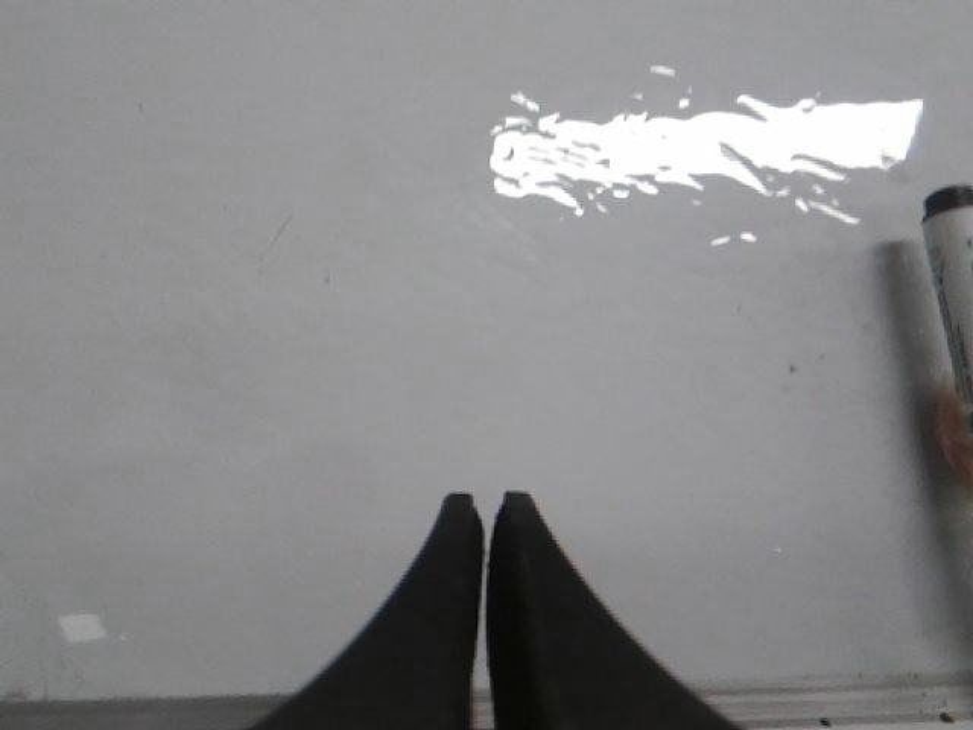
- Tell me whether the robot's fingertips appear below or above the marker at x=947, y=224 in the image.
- below
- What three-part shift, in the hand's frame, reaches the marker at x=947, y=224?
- 12.9 cm to the right, 2.7 cm up, 10.8 cm forward
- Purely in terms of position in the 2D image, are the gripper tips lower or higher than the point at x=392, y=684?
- higher
